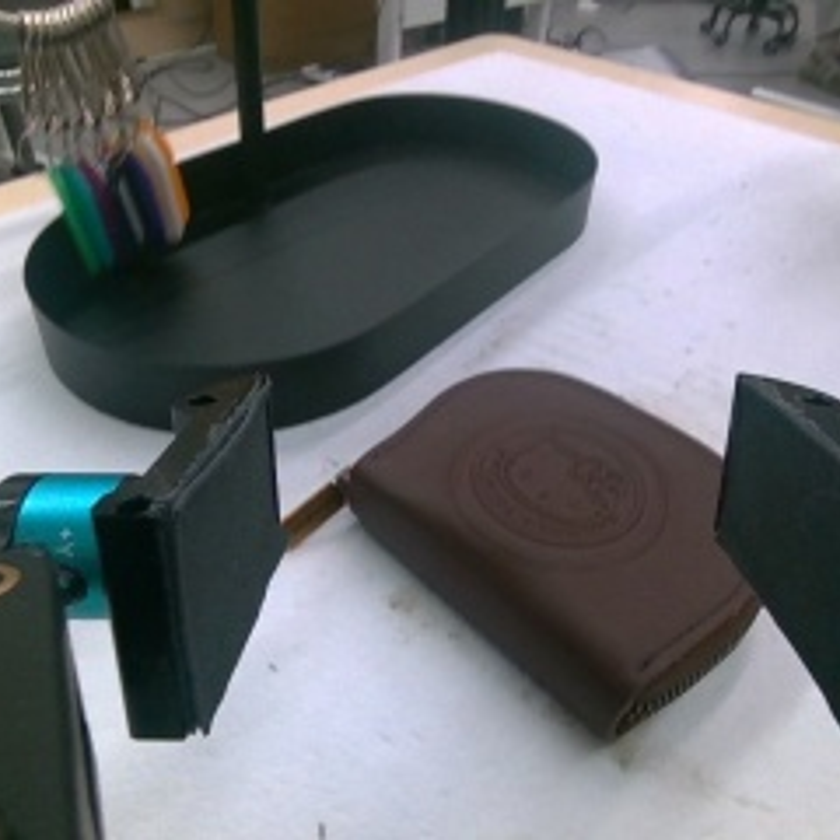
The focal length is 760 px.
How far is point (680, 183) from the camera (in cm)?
44.5
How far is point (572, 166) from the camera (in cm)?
41.2
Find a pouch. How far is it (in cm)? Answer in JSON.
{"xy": [551, 509], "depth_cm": 20.3}
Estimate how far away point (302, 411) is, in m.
0.262
